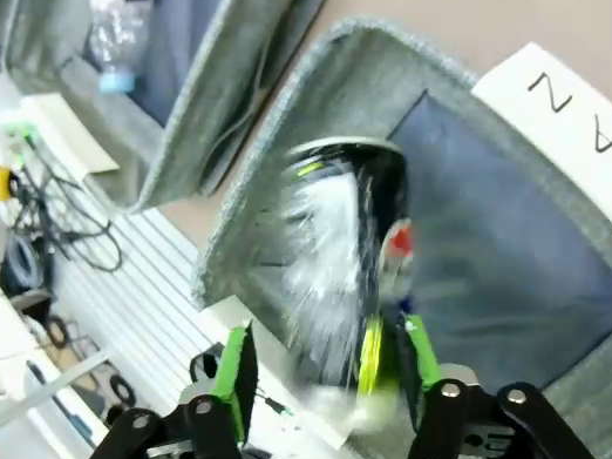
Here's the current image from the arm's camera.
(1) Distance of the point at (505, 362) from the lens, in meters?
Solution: Estimated at 0.263 m.
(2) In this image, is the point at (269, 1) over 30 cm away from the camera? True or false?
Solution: false
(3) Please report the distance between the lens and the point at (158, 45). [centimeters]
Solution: The depth is 32.9 cm.
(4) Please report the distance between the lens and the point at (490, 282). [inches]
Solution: The depth is 10.2 in.
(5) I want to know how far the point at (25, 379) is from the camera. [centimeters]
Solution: Looks like 73.6 cm.
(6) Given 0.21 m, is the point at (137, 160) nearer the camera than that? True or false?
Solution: false
